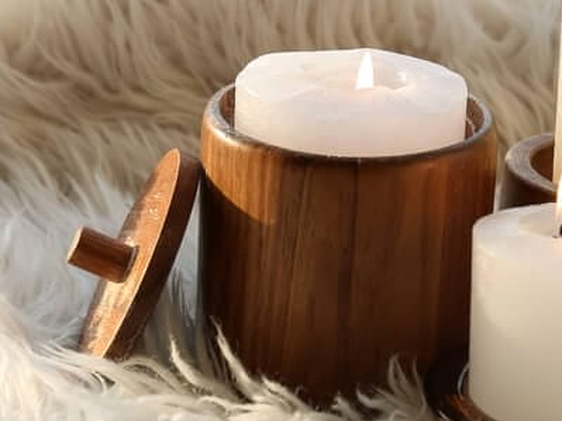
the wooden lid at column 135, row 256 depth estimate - 74 cm
